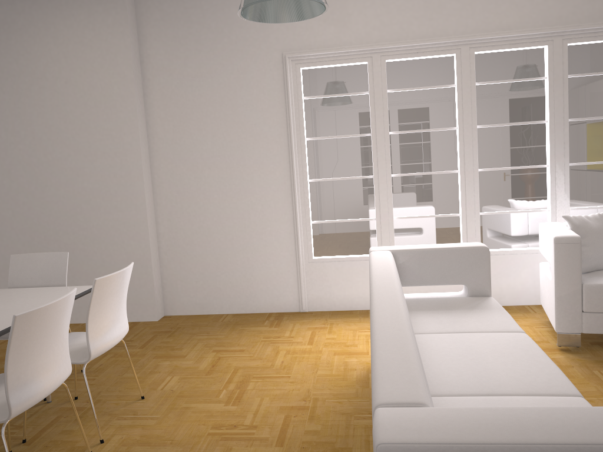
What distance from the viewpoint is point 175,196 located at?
5.24m

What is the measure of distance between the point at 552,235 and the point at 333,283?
2.08 metres

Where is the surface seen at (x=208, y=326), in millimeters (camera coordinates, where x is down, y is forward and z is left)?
(1053, 4938, 877)

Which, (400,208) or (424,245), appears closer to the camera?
(424,245)

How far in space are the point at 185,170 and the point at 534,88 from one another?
339cm

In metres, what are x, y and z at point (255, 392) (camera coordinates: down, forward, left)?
(1.17, 3.44, 0.30)

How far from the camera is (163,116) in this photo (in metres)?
5.17

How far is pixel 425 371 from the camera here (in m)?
2.32

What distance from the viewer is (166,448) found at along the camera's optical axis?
282cm

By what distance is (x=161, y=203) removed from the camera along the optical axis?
208 inches

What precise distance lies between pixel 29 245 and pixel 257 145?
2.54m

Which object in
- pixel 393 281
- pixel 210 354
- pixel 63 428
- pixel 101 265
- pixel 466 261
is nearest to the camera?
pixel 393 281

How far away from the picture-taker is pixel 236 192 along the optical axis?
16.9ft

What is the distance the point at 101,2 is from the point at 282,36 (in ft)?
5.73

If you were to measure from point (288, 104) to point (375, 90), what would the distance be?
831 mm

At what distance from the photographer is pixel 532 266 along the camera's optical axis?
4.89 m

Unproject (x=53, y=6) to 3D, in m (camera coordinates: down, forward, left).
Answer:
(-1.99, 5.00, 2.37)

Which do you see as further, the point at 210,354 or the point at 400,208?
the point at 400,208

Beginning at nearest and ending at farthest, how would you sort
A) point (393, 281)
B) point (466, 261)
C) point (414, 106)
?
point (393, 281) < point (466, 261) < point (414, 106)

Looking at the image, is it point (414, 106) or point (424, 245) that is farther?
point (414, 106)

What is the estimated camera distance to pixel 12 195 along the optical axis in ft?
17.3

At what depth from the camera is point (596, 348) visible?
3794 millimetres

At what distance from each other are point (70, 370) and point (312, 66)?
3404 millimetres
